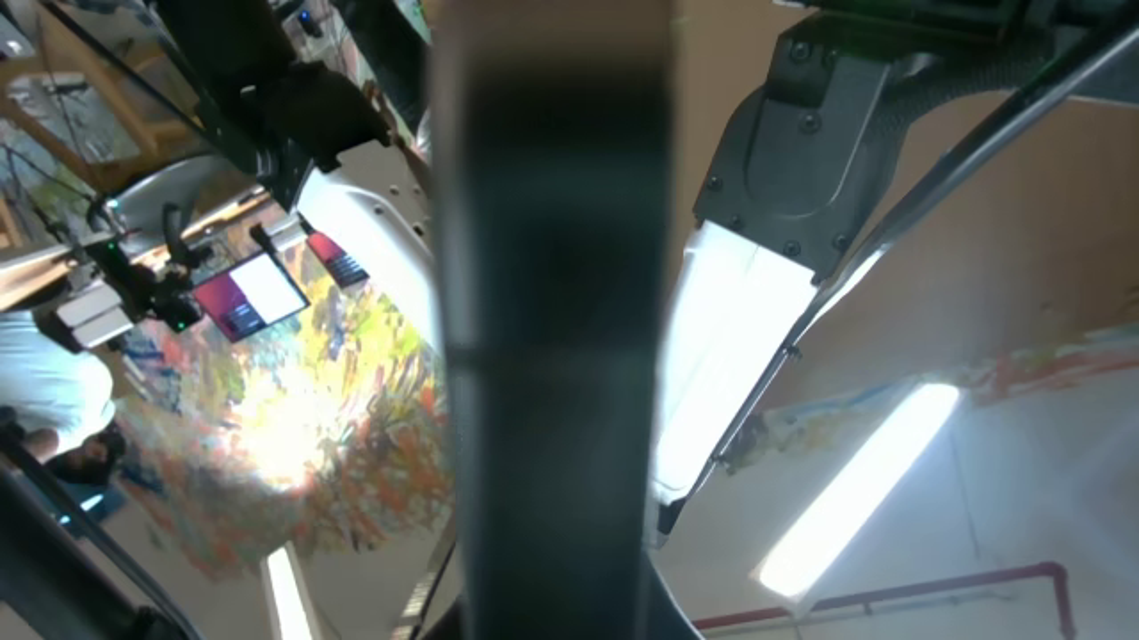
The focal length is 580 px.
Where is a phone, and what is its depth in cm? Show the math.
Location: (251, 296)
Opposite edges: (234, 265), (264, 325)
Span in the image = sqrt((264 - 234)^2 + (325 - 265)^2) = 67 px
True span: about 25.8 cm
Distance = focal length * true span / span in the image = 580 * 25.8 / 67 = 223.3 cm
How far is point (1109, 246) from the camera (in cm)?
77.2
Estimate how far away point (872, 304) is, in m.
0.875
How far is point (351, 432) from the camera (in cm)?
308.8
